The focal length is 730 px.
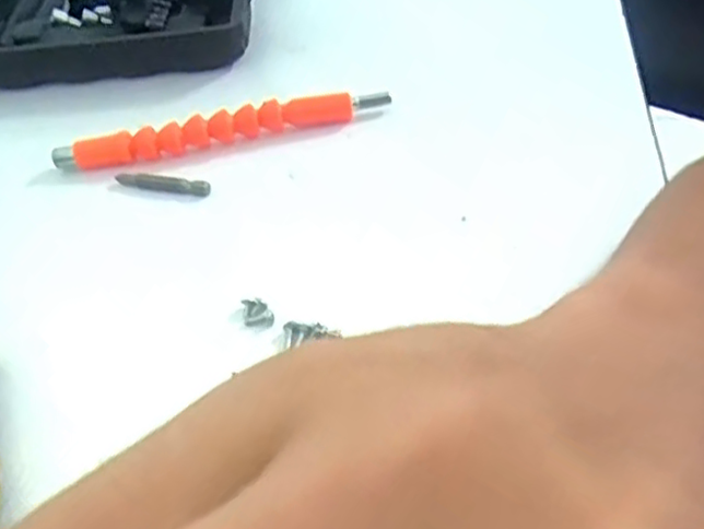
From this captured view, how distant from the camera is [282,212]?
1.143 ft

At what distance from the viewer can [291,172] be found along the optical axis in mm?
353

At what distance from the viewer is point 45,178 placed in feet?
1.19

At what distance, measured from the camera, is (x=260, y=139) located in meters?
0.38

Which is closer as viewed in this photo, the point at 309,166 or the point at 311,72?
the point at 309,166

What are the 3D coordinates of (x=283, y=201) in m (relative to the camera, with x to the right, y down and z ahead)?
(-0.032, -0.030, 0.349)

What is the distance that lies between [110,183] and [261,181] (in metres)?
0.07

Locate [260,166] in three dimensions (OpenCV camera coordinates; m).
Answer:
(-0.044, -0.047, 0.356)

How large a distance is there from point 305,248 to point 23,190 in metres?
0.14

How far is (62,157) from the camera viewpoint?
14.28 inches

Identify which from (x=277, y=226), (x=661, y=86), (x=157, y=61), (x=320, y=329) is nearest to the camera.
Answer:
(x=320, y=329)

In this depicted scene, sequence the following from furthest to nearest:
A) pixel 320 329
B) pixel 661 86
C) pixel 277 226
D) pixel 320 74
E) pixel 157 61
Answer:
pixel 661 86
pixel 320 74
pixel 157 61
pixel 277 226
pixel 320 329

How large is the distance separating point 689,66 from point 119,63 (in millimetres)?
973

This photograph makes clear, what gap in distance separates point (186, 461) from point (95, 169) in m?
0.31

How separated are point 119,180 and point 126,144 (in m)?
0.02

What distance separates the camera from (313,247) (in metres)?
0.35

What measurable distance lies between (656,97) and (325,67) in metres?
0.48

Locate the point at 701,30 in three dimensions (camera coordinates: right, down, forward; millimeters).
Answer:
(521, -349, 1095)

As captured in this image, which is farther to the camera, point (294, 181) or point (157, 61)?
point (157, 61)

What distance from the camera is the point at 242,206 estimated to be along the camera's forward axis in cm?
34.7

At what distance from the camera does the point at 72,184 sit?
1.179ft

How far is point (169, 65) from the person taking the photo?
415 millimetres

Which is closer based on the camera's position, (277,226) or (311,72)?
(277,226)
